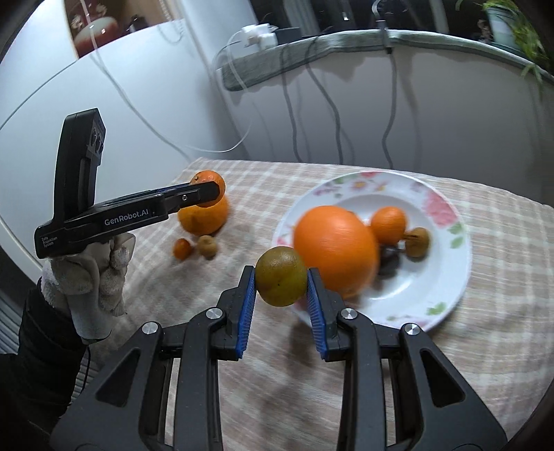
Question: what depth is the tiny orange at (389,221) at
I need it in inches. Tell me briefly.
Answer: Maybe 6.5 in.

Question: Is the greenish-brown round fruit at (279,273) more than 0.5 in in width? Yes or no?
Answer: yes

Question: Which one is closer up, the brown fruit at (416,238) or the flowery plate at (424,291)? Answer in a sentence.
Answer: It looks like the flowery plate is nearer.

Question: At what distance from the camera does the greenish-brown round fruit at (279,273) appear? I need it in inches. Tell me briefly.
Answer: 4.2 in or so.

